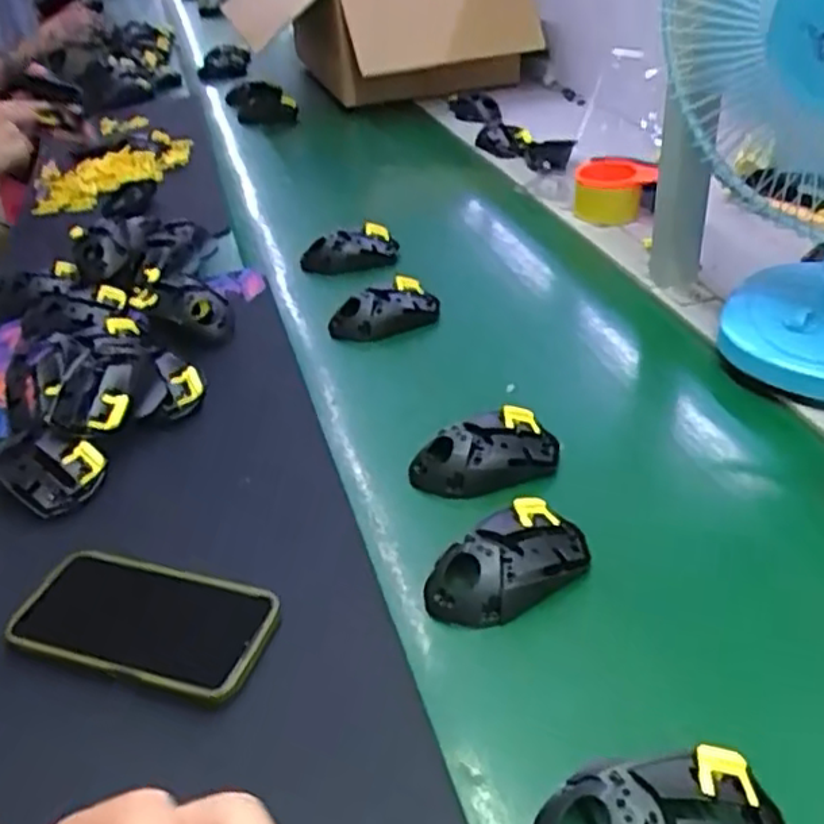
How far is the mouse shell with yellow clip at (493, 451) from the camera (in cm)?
61.8
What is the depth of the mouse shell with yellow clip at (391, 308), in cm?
81.1
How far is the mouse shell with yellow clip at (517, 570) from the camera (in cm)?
52.4
